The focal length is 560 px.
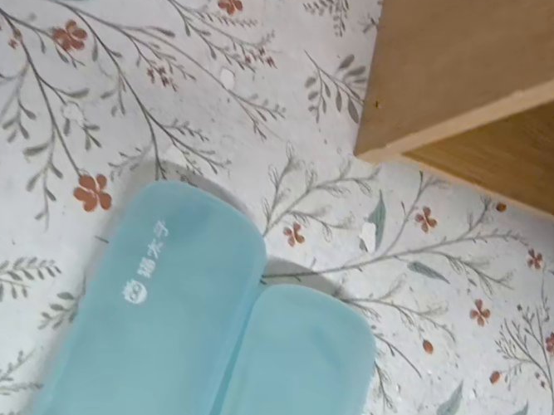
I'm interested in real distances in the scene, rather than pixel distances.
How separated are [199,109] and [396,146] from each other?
0.11m

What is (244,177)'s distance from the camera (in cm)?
30.1

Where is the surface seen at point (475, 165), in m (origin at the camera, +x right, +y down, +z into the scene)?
(0.115, -0.024, 0.333)

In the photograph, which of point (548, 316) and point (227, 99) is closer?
point (227, 99)

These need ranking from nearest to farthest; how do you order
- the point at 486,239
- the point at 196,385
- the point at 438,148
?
the point at 196,385
the point at 438,148
the point at 486,239

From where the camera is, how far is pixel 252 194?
0.990 ft

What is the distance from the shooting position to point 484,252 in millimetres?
351

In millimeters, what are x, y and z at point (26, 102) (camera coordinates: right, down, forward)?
(-123, -48, 264)

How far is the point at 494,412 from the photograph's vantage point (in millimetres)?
340

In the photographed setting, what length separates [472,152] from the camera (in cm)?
33.1

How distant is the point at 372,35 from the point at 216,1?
0.10m

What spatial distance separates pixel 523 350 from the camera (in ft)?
1.16

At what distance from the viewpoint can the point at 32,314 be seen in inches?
10.12

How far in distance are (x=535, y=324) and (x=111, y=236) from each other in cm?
26.1

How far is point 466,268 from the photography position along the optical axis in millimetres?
345

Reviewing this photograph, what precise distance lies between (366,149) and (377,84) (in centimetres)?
4.0

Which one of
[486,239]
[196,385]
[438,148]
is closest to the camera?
[196,385]

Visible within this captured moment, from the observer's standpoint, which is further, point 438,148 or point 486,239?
point 486,239

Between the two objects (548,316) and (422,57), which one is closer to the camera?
(422,57)

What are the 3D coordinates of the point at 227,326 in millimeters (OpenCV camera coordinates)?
(-26, 55, 278)

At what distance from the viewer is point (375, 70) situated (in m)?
0.34

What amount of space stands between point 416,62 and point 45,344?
228 mm

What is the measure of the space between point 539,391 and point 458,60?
0.20 metres
